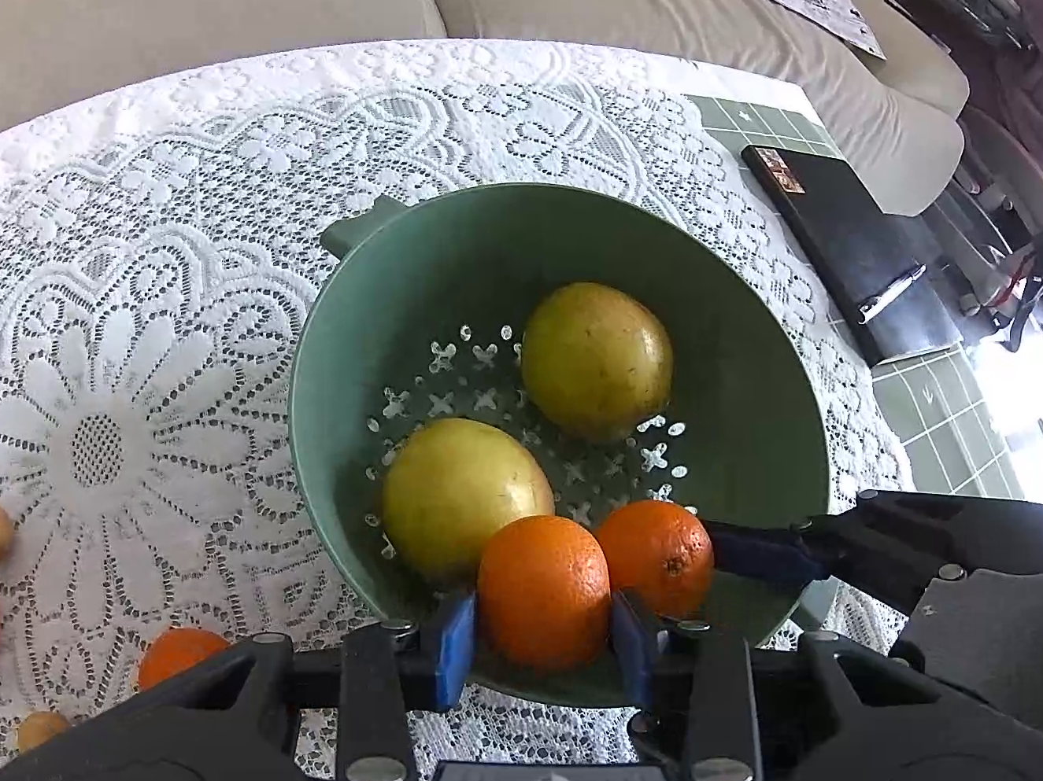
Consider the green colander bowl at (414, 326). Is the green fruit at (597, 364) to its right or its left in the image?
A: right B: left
A
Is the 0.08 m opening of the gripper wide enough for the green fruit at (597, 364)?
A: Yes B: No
A
